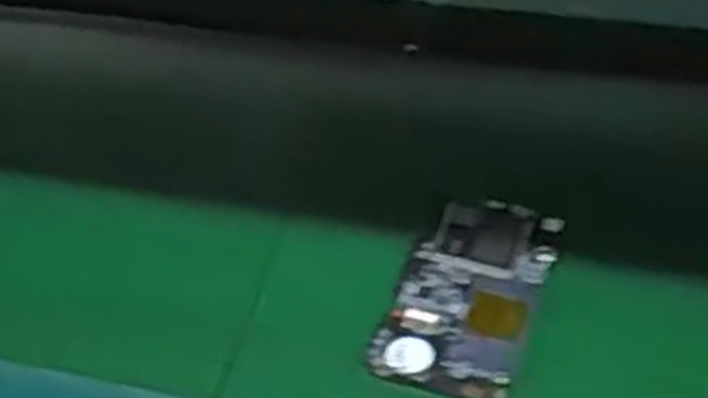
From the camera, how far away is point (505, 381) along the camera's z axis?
48.8cm

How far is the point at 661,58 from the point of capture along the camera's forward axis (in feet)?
2.52

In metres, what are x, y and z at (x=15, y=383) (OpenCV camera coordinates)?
(-0.146, 0.080, 0.447)

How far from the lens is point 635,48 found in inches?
29.97

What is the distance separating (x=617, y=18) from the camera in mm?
756

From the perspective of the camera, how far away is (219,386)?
1.630 ft

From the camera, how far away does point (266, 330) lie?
20.49 inches

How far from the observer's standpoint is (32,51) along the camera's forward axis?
2.498ft

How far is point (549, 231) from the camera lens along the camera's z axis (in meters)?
0.56

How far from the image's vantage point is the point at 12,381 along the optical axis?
0.45 meters
